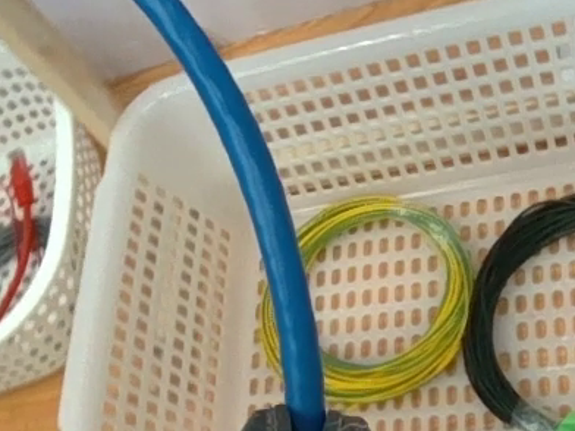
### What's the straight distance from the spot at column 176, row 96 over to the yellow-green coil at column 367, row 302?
about 0.155m

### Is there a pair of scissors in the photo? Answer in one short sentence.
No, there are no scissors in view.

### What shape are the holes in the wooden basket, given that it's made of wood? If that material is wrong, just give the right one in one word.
Plastic

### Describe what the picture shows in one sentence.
A thick blue cable or tube extends over a white perforated basket holding a yellow-green coil and a dark coil of wire, with part of another white basket holding something red at the left.

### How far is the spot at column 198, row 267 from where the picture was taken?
about 0.544m

